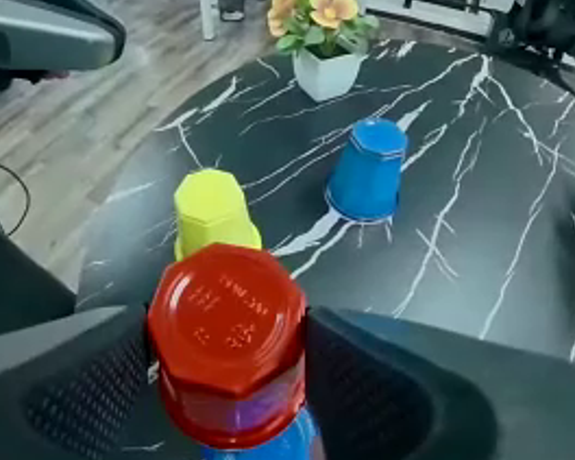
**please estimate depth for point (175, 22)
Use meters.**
2.106

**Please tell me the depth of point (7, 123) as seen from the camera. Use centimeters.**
138.8

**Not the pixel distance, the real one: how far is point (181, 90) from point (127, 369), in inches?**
71.1

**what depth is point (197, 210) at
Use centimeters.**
22.0

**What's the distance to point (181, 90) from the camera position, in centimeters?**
161.5

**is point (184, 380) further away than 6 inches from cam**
No.

